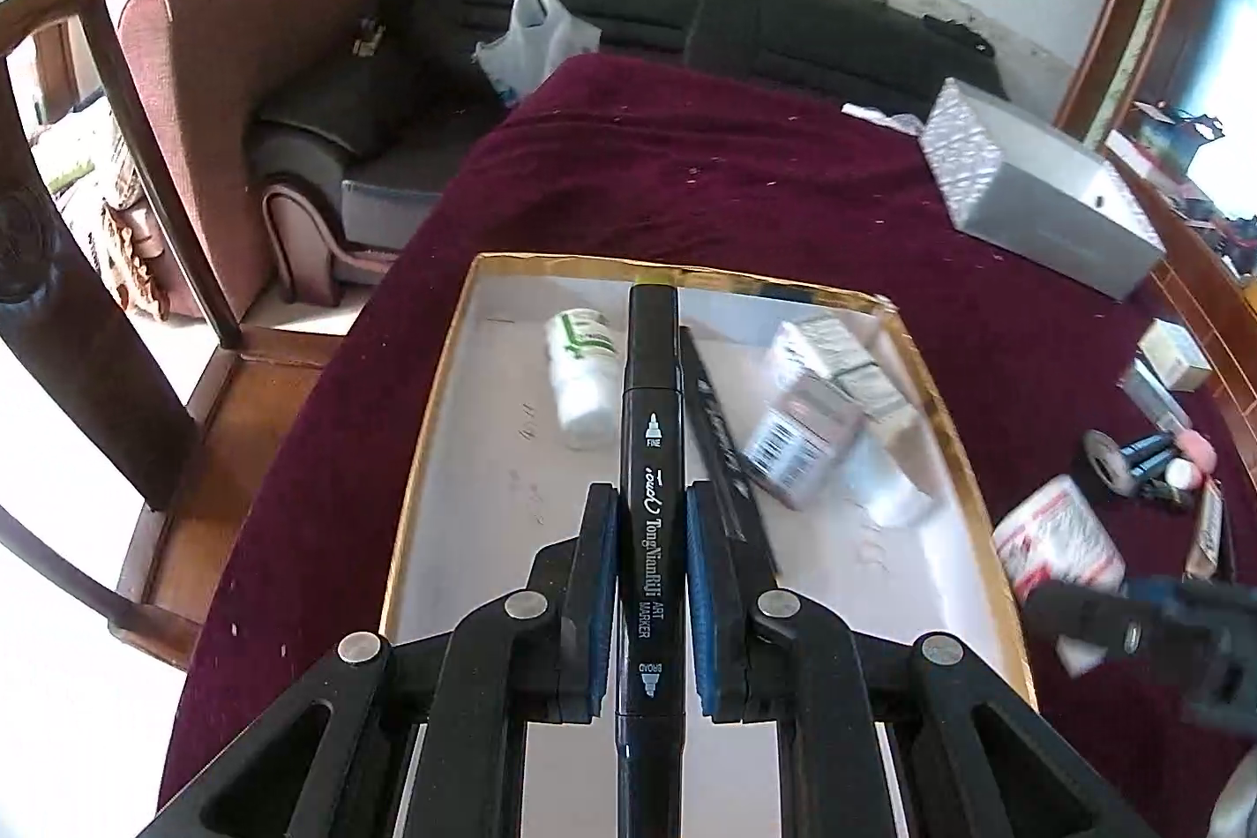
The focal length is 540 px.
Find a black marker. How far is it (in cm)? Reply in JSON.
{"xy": [651, 475], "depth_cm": 11.1}
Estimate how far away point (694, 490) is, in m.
0.111
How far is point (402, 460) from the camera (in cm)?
20.6
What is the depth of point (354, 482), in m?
0.194
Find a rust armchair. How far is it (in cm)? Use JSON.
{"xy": [228, 58], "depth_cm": 72.1}
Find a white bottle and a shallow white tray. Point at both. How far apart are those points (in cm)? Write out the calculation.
White bottle: pixel (585, 376), depth ≈ 21.9 cm
Shallow white tray: pixel (482, 439), depth ≈ 22.2 cm
Gap across the image ≈ 5.2 cm
Depth gap = 22.2 − 21.9 = 0.3 cm
Distance = √(gap across the image² + depth gap²) = √(5.2² + 0.3²) = 5.2 cm
